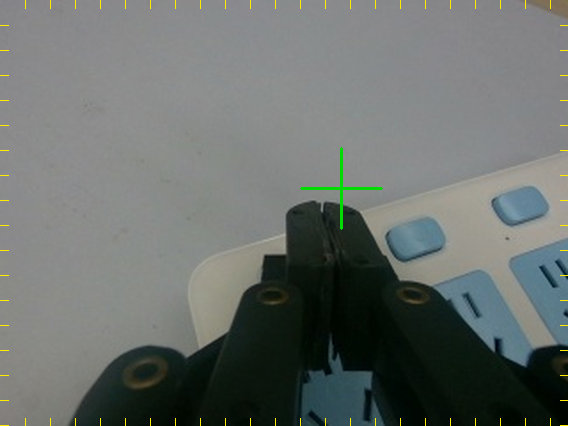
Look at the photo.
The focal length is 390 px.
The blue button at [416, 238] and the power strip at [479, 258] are 0.9 inches apart.
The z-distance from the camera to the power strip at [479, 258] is 4.9 inches.
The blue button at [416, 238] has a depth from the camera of 4.9 inches.
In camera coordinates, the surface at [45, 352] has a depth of 5.1 inches.
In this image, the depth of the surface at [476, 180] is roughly 5.5 inches.
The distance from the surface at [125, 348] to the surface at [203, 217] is 2.2 inches.
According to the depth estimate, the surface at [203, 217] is 6.2 inches from the camera.
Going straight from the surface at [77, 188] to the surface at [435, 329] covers 6.0 inches.
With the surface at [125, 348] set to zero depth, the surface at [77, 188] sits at 1.1 inches.
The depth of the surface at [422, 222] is 5.0 inches.
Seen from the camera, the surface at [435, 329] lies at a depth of 2.5 inches.
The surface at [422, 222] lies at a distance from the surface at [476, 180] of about 1.2 inches.
